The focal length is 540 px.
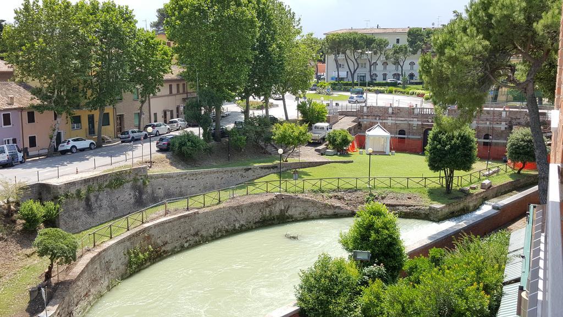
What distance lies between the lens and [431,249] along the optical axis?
57.4 feet

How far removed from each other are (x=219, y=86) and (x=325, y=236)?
1540 cm

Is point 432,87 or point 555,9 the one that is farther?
point 432,87

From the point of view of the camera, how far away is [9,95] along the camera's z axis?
3356 centimetres

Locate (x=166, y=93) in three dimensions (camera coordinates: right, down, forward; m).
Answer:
(-10.42, -5.87, 48.94)

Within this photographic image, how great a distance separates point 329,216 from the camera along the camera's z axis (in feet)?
98.2

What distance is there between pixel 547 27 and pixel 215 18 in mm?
21082

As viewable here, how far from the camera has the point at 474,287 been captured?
13062mm

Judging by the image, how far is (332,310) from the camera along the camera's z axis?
1497 centimetres

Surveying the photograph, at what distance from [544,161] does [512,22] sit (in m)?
6.32

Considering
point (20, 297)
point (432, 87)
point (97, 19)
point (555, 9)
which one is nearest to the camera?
point (20, 297)

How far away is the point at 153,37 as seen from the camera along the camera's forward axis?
1619 inches

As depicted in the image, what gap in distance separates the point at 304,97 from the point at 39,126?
2351 cm

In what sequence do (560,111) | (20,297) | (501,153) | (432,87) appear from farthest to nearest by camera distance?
(501,153)
(432,87)
(20,297)
(560,111)

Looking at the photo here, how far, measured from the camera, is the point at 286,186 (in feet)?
99.6

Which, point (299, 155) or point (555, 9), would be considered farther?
point (299, 155)

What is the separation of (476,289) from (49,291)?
1249 centimetres

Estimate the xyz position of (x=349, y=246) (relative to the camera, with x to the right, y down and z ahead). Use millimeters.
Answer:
(2283, 2949, 18109)

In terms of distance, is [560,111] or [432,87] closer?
[560,111]

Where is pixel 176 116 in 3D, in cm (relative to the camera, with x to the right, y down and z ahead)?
(-990, -390, 5062)

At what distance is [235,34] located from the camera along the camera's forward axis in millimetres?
36406

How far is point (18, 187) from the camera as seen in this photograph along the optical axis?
70.7 feet

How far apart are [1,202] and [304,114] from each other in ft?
96.8
